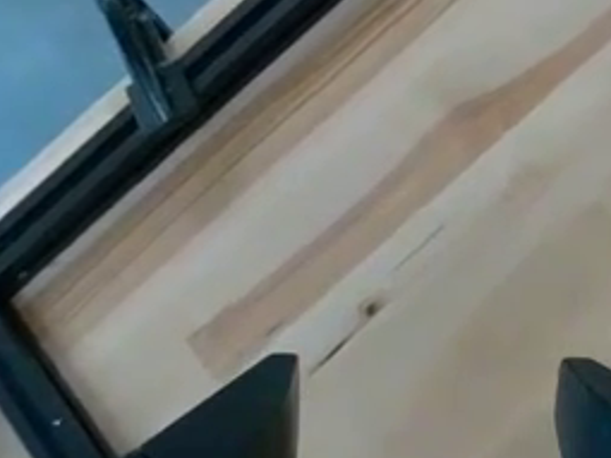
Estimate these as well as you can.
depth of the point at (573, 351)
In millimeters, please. 279 millimeters.
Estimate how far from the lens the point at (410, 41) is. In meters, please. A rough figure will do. 0.33 meters.
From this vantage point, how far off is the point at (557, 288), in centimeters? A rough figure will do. 29 centimeters.
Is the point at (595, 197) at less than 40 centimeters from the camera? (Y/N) Y.
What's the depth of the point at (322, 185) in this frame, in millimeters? 325 millimeters.
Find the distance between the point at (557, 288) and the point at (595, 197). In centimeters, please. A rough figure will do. 4 centimeters.
